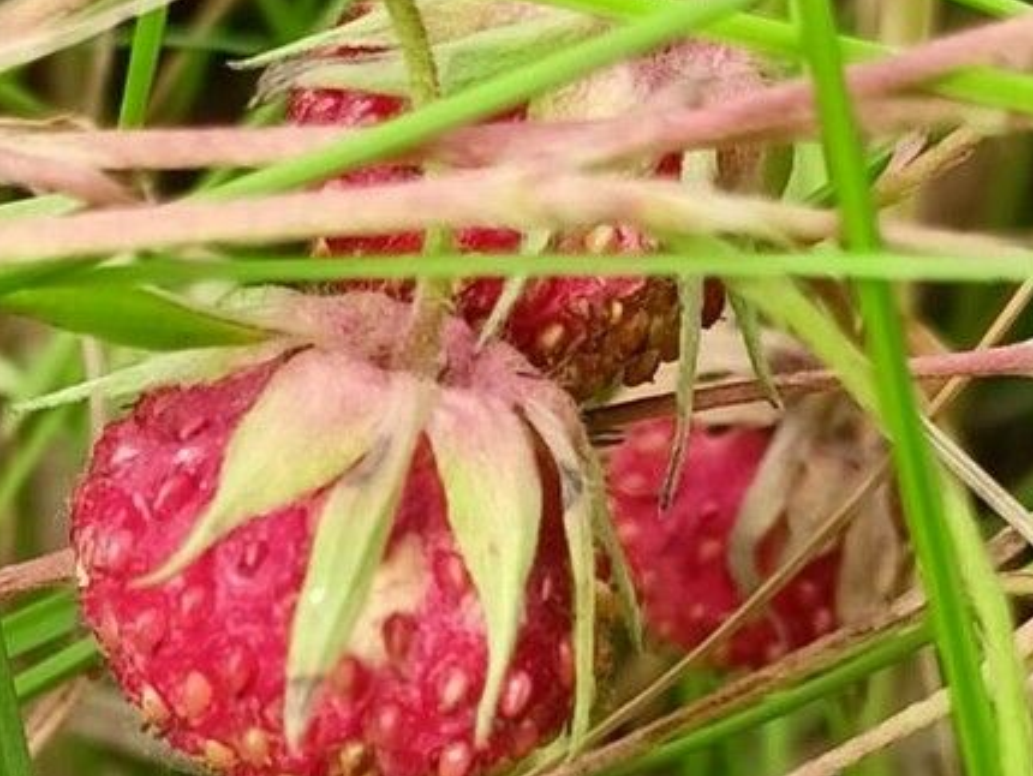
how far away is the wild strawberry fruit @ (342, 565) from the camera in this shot The wild strawberry fruit @ (342, 565) sits about 103 millimeters away.
